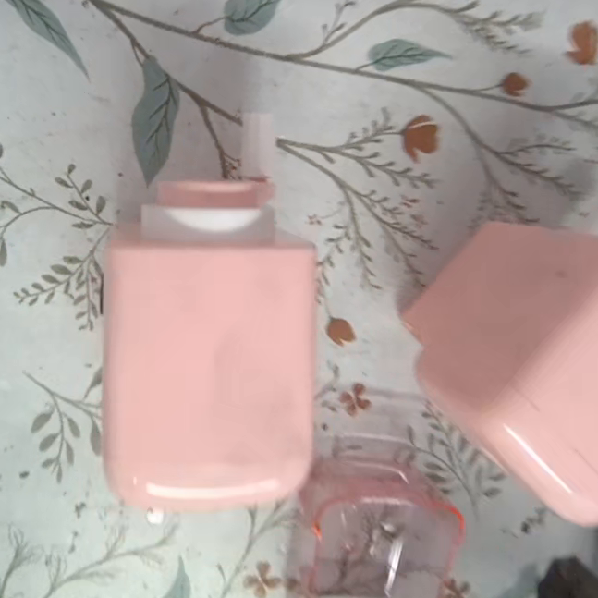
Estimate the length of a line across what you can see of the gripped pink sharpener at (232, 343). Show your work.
Real size ≈ 4.8 cm
Edge pixels: (105, 342), (314, 345)
Size in the image = sqrt((314 - 105)^2 + (345 - 342)^2) = 209 px
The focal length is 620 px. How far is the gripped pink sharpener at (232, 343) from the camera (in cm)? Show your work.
Distance from the camera = focal length * real size / size in the image = 620 * 4.8 / 209 = 14.2 cm
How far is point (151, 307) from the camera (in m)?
0.139
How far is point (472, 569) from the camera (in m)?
0.250
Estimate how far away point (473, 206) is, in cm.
23.0
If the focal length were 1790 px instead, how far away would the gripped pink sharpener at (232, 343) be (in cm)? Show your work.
Distance from the camera = focal length * real size / size in the image = 1790 * 4.8 / 209 = 41.1 cm
